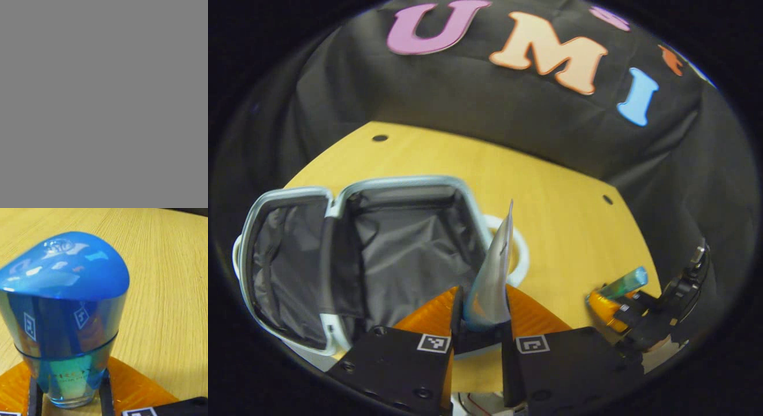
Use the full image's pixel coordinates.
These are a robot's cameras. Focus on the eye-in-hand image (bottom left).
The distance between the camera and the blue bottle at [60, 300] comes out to 5.7 cm.
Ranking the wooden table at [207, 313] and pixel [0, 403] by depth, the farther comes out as the wooden table at [207, 313].
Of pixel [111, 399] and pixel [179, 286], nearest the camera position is pixel [111, 399].
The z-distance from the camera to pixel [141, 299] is 26.0 cm.
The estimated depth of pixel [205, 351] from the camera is 20.6 cm.
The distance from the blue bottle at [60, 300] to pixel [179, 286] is 25.7 cm.
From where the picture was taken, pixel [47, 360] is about 7.9 cm away.
